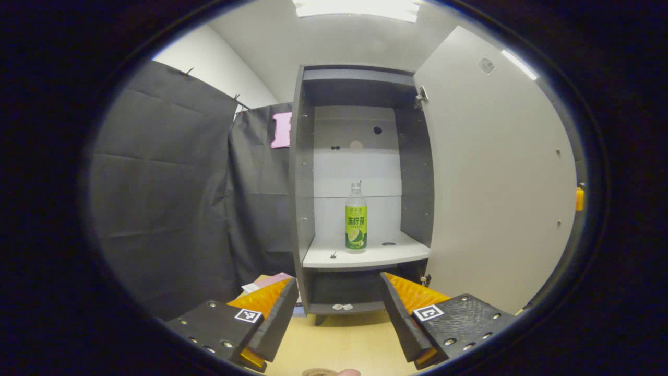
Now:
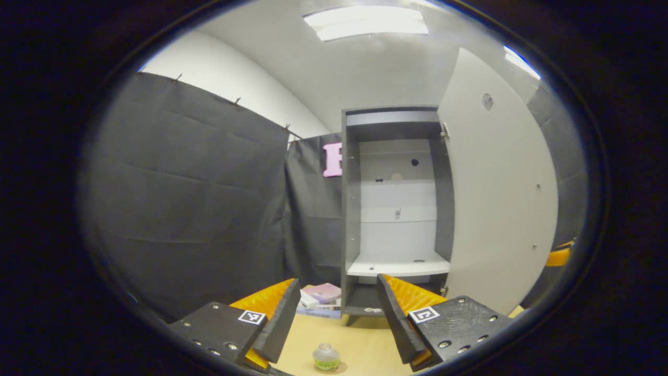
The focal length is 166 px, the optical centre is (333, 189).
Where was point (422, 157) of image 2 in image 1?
[387, 126]
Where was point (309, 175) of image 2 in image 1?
[255, 146]
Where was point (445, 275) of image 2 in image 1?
[425, 262]
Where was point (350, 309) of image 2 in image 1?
[316, 307]
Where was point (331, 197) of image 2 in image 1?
[278, 170]
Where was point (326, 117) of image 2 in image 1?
[277, 88]
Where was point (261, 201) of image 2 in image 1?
[200, 178]
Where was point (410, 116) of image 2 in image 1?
[380, 76]
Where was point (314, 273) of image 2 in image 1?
[266, 261]
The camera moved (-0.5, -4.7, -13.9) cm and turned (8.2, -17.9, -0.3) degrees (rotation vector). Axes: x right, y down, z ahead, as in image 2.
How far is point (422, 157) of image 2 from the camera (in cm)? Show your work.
In image 1: (387, 126)
Lens distortion: too large to triangulate
Estimated depth ≈ 77.3 cm
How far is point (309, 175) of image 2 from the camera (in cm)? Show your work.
In image 1: (255, 146)
Lens distortion: too large to triangulate
Estimated depth ≈ 138.0 cm
